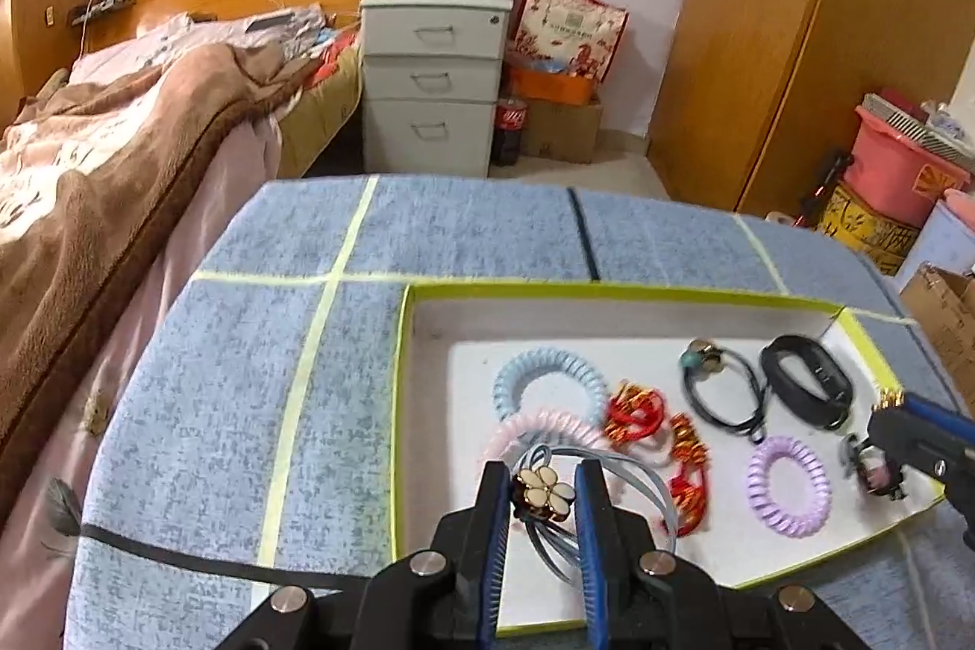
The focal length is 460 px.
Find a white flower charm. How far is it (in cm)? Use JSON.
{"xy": [548, 497], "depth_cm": 11.4}
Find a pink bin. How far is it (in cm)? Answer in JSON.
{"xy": [892, 174], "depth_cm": 74.6}
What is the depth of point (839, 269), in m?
0.360
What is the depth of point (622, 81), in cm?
150.2
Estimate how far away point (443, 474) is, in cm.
17.9
